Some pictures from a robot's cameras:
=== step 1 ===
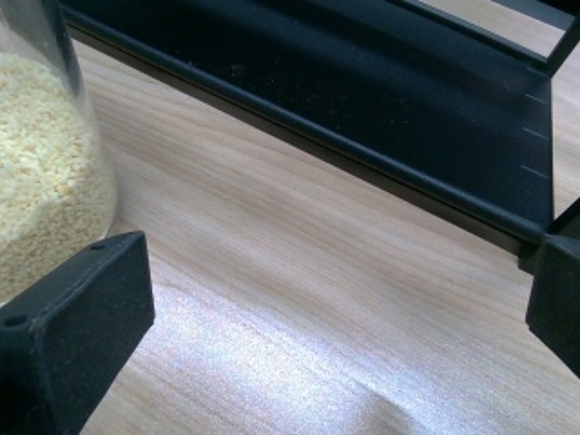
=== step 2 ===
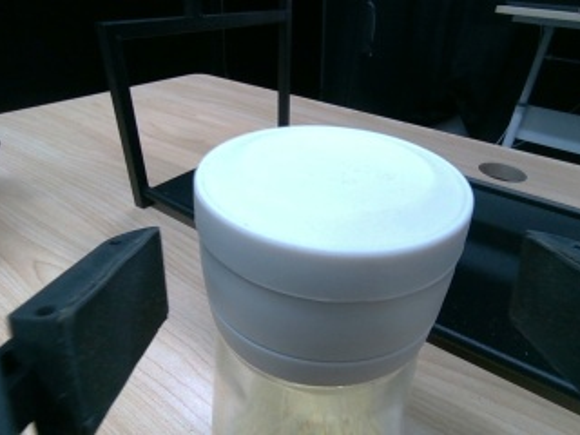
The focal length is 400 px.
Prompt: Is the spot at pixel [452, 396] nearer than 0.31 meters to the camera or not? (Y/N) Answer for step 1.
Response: Y

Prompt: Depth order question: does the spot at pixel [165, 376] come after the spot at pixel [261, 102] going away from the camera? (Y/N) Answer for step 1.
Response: N

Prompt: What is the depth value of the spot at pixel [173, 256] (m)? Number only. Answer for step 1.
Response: 0.181

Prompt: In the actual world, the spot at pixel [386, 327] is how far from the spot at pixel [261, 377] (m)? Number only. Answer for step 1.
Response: 0.061

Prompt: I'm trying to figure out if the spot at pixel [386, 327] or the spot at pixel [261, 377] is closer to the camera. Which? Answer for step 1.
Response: spot at pixel [261, 377]

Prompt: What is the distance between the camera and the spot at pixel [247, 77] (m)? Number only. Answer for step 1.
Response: 0.250

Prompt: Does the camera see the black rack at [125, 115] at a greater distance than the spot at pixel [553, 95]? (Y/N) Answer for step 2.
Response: N

